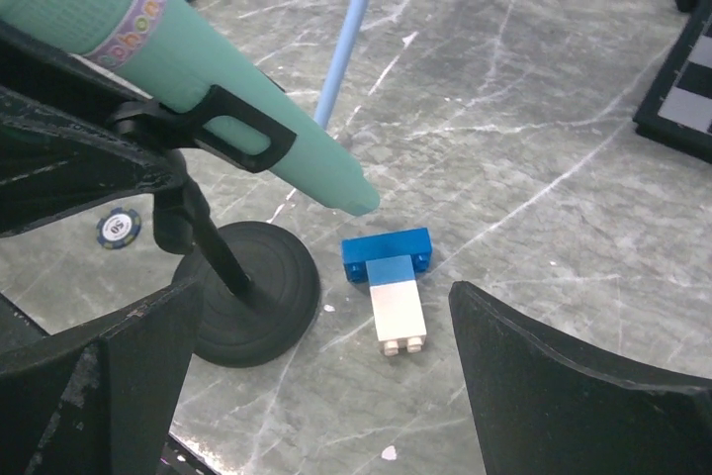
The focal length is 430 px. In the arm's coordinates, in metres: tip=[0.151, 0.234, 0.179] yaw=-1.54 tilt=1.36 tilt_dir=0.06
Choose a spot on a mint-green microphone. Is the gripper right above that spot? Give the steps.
Mint-green microphone: pixel (147, 39)
Going straight down, the gripper lands at: (364, 377)
Gap right in the image ~ -0.047 m
Gap up in the image ~ 0.061 m
Image right, in the arm's axes = (cos(yaw), sin(yaw)) = (cos(-1.54), sin(-1.54)) = (0.031, -1.000)
Image up, in the arm's axes = (-sin(yaw), cos(yaw)) = (1.000, 0.031)
Move = gap right * image right + gap up * image up = -0.047 * (0.031, -1.000) + 0.061 * (1.000, 0.031) = (0.060, 0.049) m
Goal = tip + move = (0.151, 0.234) + (0.060, 0.049) = (0.211, 0.283) m
Distance to move = sqrt(0.060**2 + 0.049**2) = 0.077 m
Lined up (within 0.02 m)? 0.077 >= 0.02, so no
